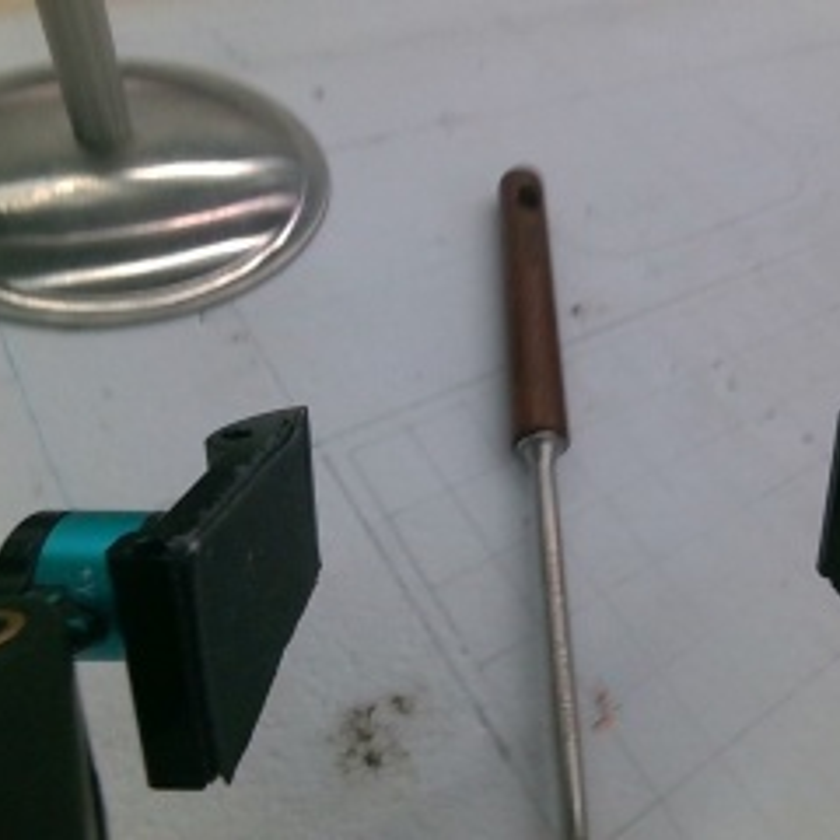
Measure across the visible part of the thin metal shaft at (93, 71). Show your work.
Actual span: about 1.7 cm
Opposite edges: (60, 80), (114, 66)
Span in the image = sqrt((114 - 60)^2 + (80 - 66)^2) = 56 px
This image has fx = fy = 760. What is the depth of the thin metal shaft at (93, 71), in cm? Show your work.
Distance from the camera = focal length * actual span / span in the image = 760 * 1.7 / 56 = 23.1 cm
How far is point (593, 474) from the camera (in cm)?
23.1
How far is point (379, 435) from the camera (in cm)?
22.7
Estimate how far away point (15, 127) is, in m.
0.264
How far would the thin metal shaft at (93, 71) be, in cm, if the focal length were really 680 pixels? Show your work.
Distance from the camera = focal length * actual span / span in the image = 680 * 1.7 / 56 = 20.6 cm
